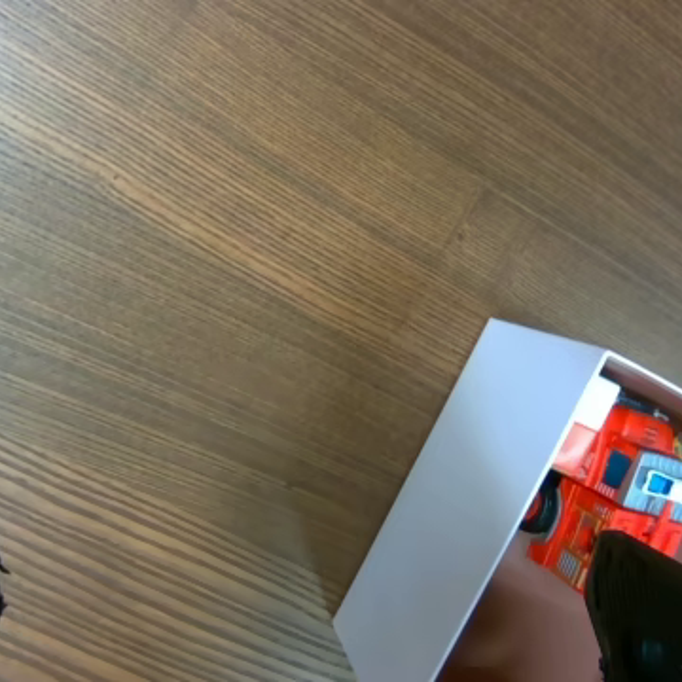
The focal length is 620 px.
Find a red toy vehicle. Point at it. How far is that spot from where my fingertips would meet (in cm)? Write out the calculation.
Where the fingertips would meet: pixel (291, 560), depth ~ 9.5 cm
Red toy vehicle: pixel (622, 485), depth ~ 29.2 cm
Forward = object depth - fingertip depth = 29.2 - 9.5 = 19.7 cm
Right of the fingertips ~ 15.6 cm
Down from the fingertips ~ 3.5 cm
Distance = sqrt(forward**2 + right**2 + down**2) = sqrt(19.7**2 + 15.6**2 + 3.5**2) = 25.4 cm
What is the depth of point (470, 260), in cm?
31.9
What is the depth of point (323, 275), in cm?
30.4
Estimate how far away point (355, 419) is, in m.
0.32
